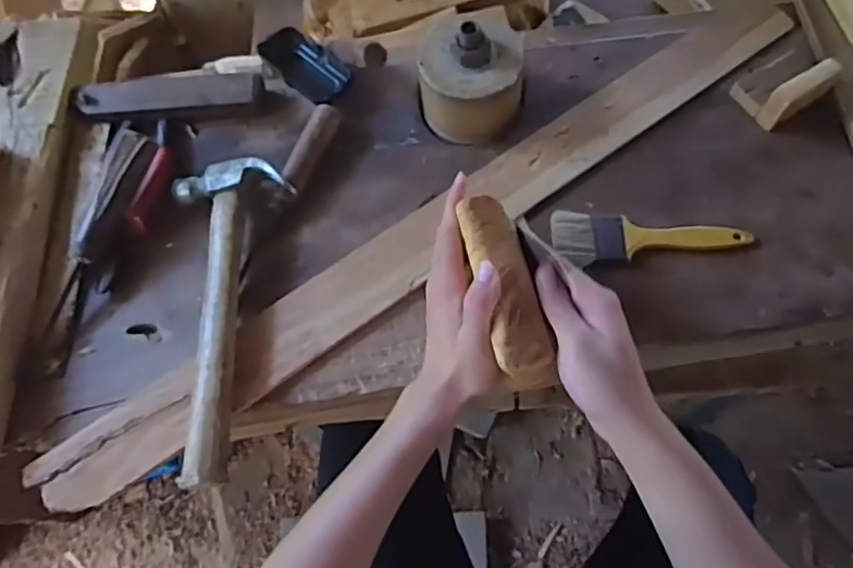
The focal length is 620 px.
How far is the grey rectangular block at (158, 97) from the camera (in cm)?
63.9
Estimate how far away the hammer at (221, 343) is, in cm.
53.1
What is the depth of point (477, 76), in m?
0.555
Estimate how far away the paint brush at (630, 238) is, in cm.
56.5
